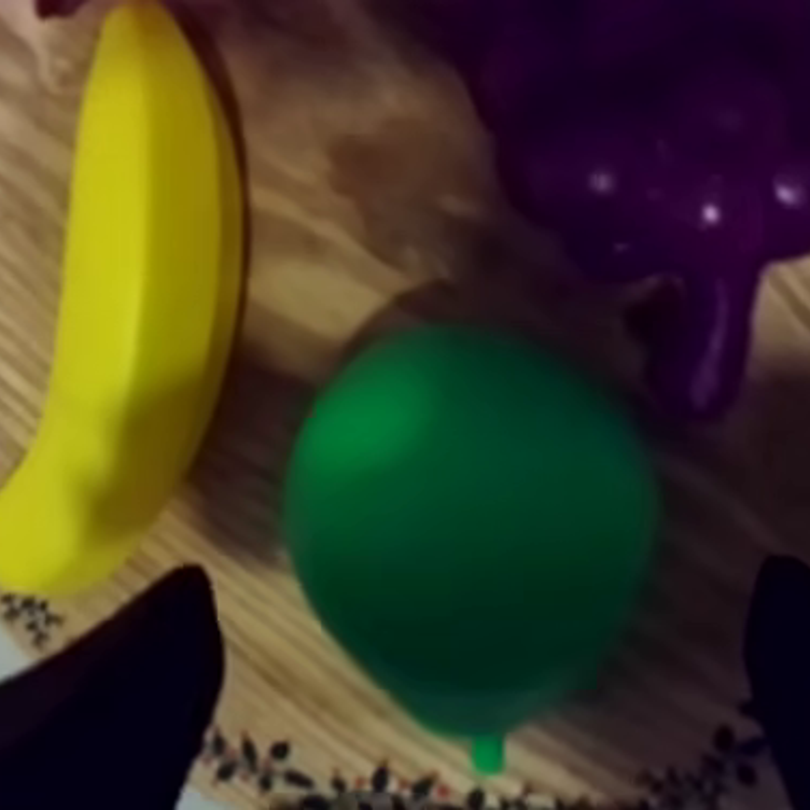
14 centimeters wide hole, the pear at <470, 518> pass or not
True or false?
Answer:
True.
